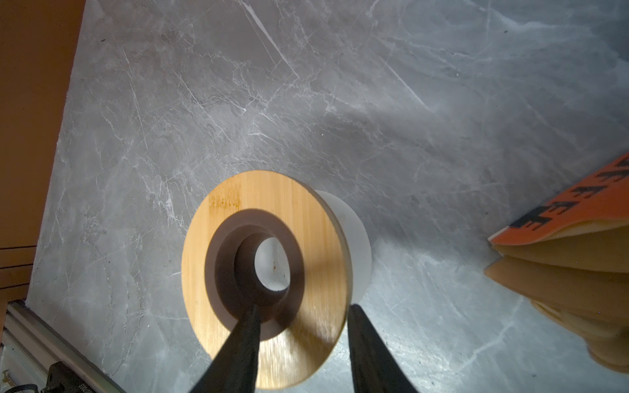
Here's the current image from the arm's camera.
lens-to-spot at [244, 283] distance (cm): 12.9
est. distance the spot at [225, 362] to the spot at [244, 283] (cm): 6.6
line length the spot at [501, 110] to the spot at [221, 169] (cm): 26.0
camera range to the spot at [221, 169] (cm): 25.5
